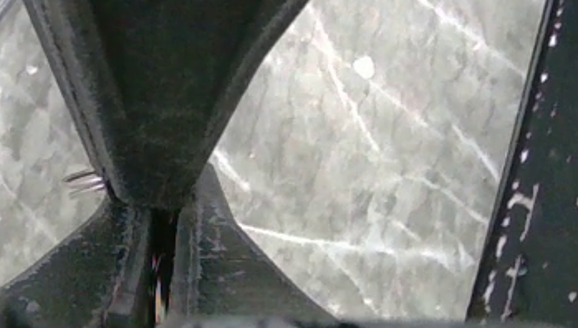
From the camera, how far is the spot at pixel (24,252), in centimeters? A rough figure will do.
About 31 centimeters from the camera.

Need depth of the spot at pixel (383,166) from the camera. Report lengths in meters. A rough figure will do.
Approximately 0.33 meters.

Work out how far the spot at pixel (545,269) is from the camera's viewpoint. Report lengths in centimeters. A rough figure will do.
Depth: 32 centimeters.

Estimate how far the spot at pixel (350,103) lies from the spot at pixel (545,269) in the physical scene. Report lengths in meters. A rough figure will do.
Roughly 0.11 meters.

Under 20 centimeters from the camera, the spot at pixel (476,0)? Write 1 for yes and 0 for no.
0

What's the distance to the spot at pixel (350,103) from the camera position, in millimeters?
339 millimeters, roughly.

